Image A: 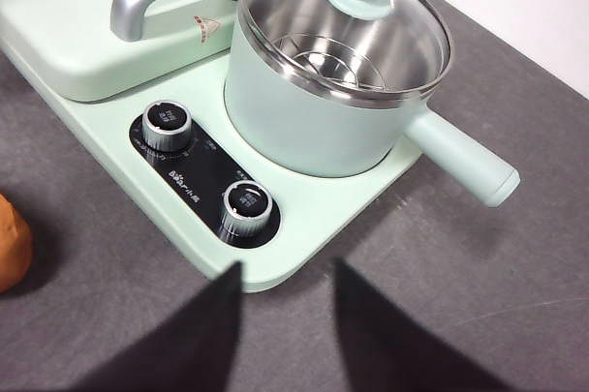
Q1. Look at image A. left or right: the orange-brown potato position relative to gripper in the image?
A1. Left

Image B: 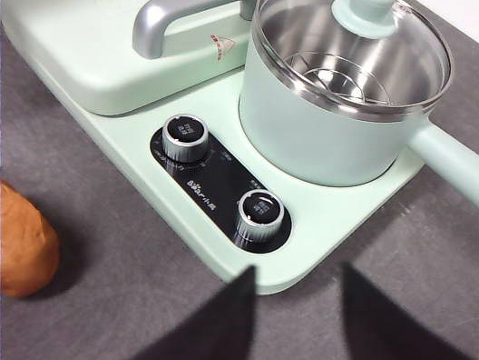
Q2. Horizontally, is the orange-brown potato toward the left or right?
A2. Left

